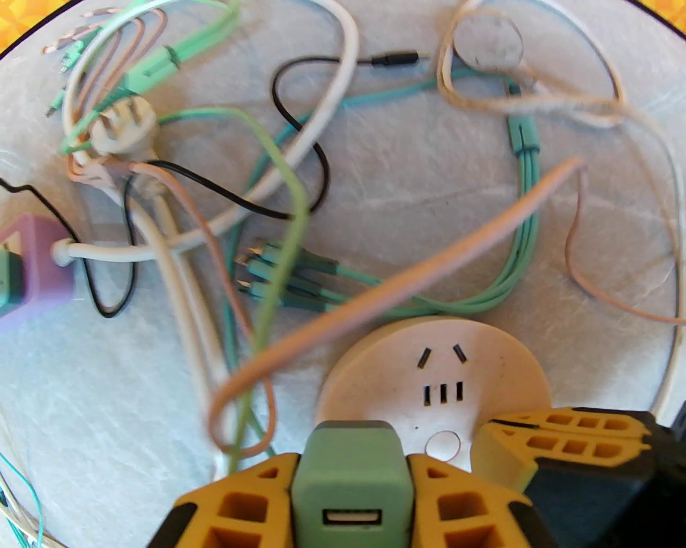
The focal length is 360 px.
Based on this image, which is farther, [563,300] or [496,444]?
[563,300]

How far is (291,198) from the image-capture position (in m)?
0.152

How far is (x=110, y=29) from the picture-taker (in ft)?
0.475

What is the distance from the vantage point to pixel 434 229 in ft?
0.501

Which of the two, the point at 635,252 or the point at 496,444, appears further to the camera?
the point at 635,252

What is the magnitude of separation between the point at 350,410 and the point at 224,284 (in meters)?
0.070

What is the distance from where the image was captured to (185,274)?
148 millimetres

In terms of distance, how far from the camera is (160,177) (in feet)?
0.379

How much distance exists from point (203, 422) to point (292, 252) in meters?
0.090

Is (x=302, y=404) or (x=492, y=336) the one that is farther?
(x=302, y=404)

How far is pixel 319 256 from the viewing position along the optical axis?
0.484ft

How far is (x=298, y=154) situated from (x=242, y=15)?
109 millimetres

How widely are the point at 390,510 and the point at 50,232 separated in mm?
191

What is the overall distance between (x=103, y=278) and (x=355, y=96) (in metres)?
0.154

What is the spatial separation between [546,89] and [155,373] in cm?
25.3

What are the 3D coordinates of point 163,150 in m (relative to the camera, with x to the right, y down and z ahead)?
(-0.089, -0.067, 0.153)

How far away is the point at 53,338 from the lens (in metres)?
0.152

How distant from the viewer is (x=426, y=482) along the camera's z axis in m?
0.071

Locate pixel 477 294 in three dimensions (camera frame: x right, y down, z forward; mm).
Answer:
(59, 4, 151)

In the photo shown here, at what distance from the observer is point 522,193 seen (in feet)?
0.497

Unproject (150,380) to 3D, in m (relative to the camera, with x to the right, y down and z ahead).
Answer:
(-0.093, 0.046, 0.152)
